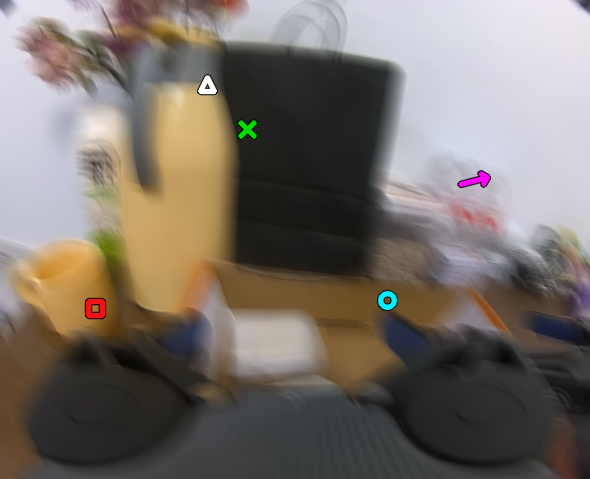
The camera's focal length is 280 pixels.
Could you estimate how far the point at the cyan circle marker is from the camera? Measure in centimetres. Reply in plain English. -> The camera is 30 centimetres from the point at the cyan circle marker.
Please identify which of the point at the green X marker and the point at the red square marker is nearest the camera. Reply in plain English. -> The point at the red square marker is closest.
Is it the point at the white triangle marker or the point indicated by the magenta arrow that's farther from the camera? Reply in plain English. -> The point indicated by the magenta arrow is deeper.
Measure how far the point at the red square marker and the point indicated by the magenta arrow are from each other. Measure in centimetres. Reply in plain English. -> Roughly 68 centimetres in a straight line.
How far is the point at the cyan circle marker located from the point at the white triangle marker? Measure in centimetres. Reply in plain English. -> Roughly 30 centimetres in a straight line.
